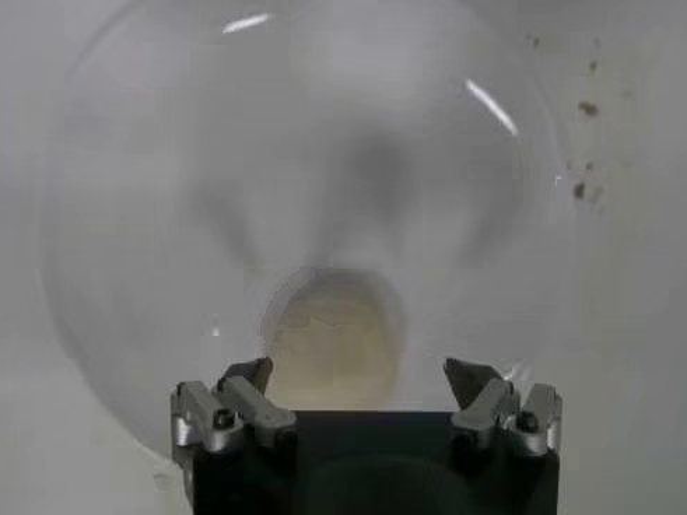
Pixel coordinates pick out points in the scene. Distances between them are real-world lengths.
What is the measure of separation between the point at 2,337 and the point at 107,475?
10.5cm

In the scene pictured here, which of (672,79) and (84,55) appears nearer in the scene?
(84,55)

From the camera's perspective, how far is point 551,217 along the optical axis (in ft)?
1.011

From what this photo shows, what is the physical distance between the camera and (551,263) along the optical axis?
1.023ft

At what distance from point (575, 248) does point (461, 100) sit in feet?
0.424

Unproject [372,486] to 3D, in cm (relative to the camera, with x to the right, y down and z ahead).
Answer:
(0.8, 6.4, 12.8)

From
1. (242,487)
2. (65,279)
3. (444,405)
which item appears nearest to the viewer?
(242,487)

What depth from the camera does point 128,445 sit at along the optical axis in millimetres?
281

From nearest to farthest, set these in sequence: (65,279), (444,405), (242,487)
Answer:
(242,487), (65,279), (444,405)

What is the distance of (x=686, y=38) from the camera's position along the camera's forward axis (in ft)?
1.060

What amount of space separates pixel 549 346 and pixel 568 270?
0.176 ft

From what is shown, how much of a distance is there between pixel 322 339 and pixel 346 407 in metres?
0.048

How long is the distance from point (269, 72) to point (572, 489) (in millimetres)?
349

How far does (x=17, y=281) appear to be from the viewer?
0.890 ft

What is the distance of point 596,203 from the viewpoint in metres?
0.319

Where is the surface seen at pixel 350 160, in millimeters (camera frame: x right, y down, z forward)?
(4, -62, 293)

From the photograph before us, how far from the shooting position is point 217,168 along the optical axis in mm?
281

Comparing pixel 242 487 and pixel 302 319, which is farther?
pixel 302 319

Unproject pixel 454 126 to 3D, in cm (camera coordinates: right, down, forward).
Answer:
(7.2, -8.5, 29.9)

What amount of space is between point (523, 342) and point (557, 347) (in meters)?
0.026

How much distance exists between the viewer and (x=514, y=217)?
0.306 metres

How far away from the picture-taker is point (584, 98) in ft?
1.037
